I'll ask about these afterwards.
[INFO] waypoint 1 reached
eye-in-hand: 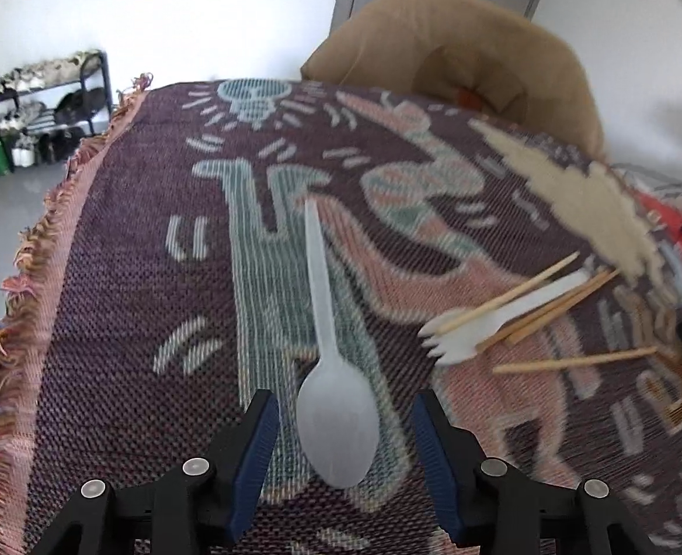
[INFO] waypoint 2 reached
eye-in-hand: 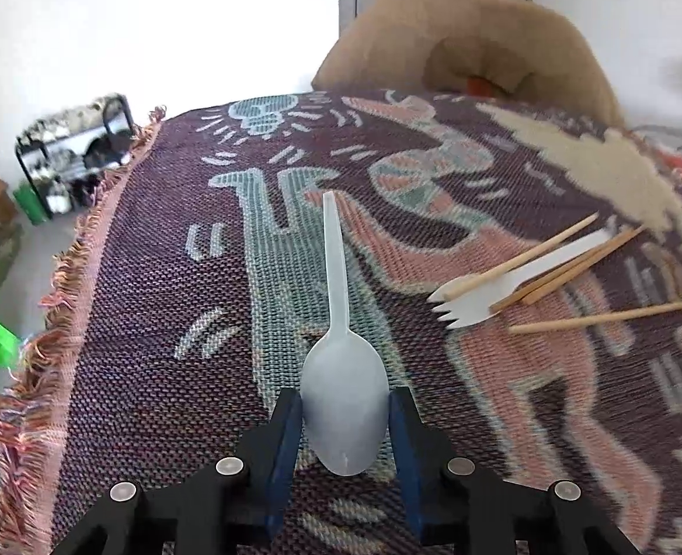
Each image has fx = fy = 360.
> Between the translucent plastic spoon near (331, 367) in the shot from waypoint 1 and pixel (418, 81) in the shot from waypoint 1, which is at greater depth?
Pixel (418, 81) in the shot from waypoint 1.
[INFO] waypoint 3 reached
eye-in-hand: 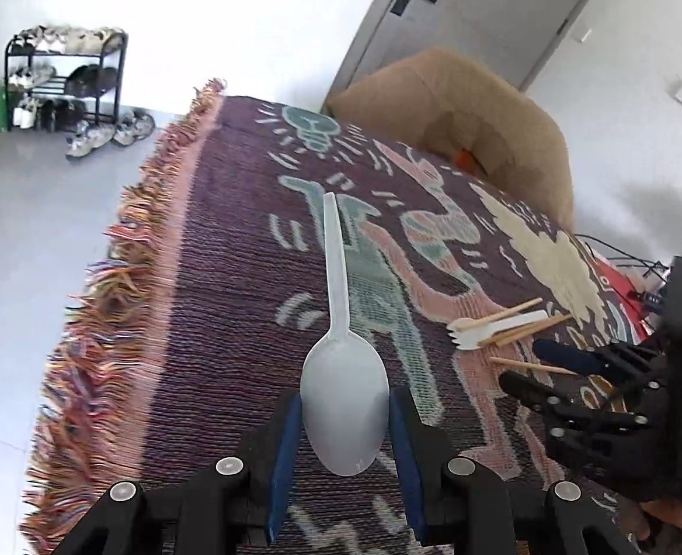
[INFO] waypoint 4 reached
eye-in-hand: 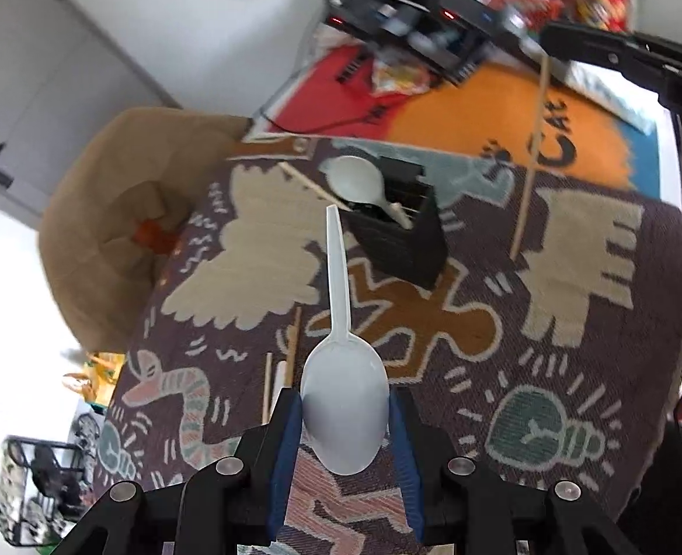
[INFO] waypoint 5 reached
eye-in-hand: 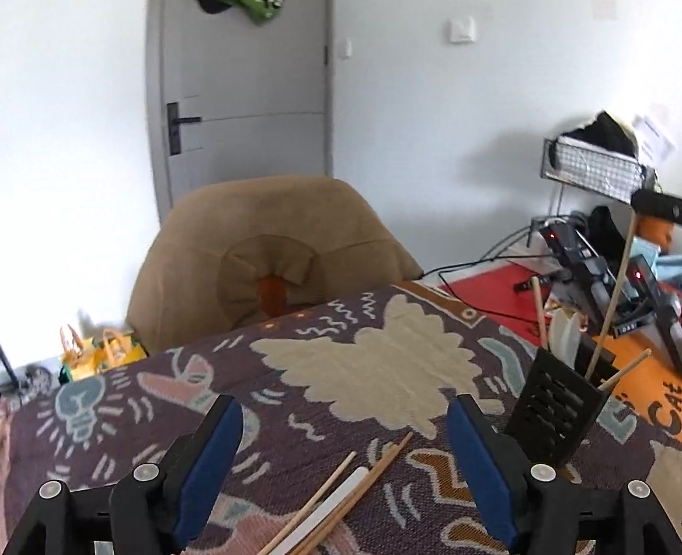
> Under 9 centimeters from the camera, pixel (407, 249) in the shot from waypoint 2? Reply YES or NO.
NO.
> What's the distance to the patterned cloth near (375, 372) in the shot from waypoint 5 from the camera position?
Approximately 41.2 centimeters.
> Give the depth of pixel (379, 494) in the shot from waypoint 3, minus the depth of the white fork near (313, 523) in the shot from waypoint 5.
-7.2 centimeters.
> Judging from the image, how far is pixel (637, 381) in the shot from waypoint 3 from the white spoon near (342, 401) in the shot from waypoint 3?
Approximately 20.4 centimeters.
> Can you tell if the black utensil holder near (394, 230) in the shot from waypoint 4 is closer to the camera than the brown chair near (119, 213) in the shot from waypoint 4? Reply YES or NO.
YES.
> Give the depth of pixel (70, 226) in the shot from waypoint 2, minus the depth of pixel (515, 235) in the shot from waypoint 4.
105.5 centimeters.
